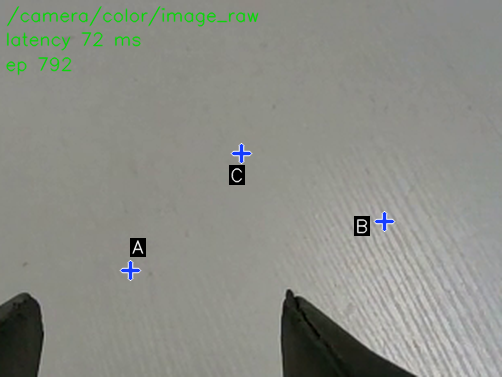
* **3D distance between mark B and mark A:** 5.1 inches
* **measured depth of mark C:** 13.5 inches
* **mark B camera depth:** 12.5 inches
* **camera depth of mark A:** 12.8 inches
